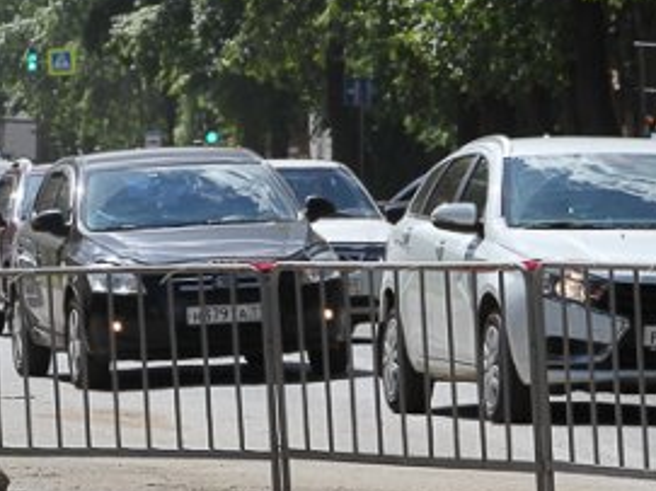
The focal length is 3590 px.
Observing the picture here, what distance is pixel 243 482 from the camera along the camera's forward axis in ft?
52.7

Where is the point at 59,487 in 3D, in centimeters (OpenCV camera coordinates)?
(-119, 108, 1595)

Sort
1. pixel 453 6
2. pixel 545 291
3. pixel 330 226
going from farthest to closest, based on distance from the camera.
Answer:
pixel 453 6
pixel 330 226
pixel 545 291

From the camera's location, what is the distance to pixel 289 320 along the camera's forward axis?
50.3 ft

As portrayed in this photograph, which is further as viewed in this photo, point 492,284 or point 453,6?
point 453,6

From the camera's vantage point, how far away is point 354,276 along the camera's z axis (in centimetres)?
1558

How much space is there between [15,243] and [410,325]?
13.9 meters

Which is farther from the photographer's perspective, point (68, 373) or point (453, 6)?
point (453, 6)

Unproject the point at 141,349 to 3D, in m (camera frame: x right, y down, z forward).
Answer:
(-0.80, 0.45, 15.44)

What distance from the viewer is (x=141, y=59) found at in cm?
7069

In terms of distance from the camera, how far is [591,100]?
49146mm

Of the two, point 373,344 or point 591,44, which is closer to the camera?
point 373,344

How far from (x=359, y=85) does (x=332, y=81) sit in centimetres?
686

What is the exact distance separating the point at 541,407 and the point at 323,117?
62257mm

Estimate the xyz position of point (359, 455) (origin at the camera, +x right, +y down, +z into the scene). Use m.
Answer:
(0.13, 0.87, 14.86)

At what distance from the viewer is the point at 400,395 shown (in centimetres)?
1466

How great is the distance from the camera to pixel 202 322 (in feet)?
49.9

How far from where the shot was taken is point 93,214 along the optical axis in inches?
965

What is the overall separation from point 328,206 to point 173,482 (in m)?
9.61

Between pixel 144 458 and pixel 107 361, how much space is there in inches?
18.3

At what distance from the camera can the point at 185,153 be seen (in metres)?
25.3

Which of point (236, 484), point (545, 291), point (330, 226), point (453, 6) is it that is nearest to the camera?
point (545, 291)

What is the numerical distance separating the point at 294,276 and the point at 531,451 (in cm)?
179
